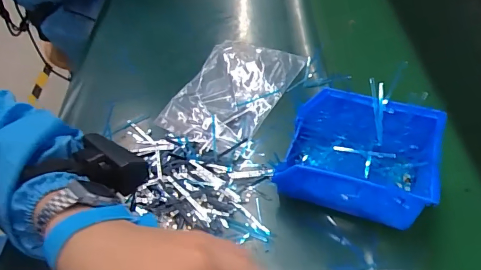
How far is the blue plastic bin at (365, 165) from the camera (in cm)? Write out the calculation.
Opposite edges: (287, 153), (440, 200)
True span ≈ 15.8 cm
Span in the image = √((440 - 287)² + (200 - 153)²) = 160 px
Focal length ≈ 380 px
Depth = focal length × true span / span in the image = 380 × 15.8 / 160 = 37.5 cm
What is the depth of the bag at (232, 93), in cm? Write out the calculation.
Opposite edges: (276, 50), (201, 149)
True span ≈ 16.2 cm
Span in the image = √((276 - 201)² + (149 - 50)²) = 124 px
Depth = focal length × true span / span in the image = 380 × 16.2 / 124 = 49.6 cm
